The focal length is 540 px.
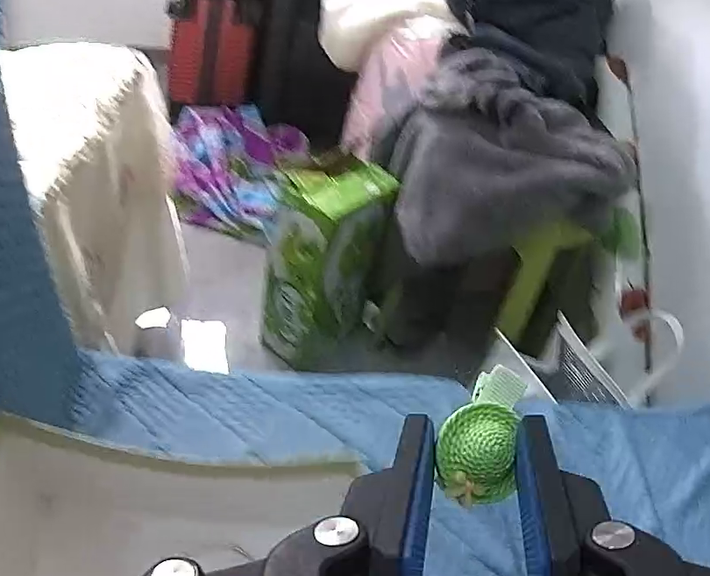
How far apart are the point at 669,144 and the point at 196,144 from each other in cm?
110.0

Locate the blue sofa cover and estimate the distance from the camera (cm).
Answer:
(664, 488), 42.5 cm

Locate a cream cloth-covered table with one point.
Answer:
(85,172)

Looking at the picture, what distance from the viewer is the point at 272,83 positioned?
4.636ft

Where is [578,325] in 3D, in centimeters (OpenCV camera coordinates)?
(38.5, 6.5, 87.4)

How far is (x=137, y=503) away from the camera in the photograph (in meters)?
0.33

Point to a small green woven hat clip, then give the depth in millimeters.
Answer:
(477, 454), 114 millimeters

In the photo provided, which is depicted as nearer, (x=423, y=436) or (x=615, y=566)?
(x=615, y=566)

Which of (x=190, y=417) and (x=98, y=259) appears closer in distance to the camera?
(x=190, y=417)

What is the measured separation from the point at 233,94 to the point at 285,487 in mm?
1410

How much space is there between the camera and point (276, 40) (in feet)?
4.38

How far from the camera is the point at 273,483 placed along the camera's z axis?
0.30 meters

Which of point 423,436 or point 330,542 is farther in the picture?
point 423,436

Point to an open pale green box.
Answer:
(40, 557)

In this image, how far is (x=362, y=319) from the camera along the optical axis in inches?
42.12

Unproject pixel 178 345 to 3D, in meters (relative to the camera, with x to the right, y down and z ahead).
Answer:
(-0.347, 0.108, 1.005)

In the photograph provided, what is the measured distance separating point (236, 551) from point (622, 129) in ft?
3.04

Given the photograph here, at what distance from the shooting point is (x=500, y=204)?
687 mm

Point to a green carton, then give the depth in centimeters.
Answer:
(327, 260), 83.1 centimeters

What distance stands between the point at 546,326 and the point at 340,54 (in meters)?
0.76

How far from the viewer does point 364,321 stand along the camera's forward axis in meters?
1.07

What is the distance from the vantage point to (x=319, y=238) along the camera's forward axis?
799mm
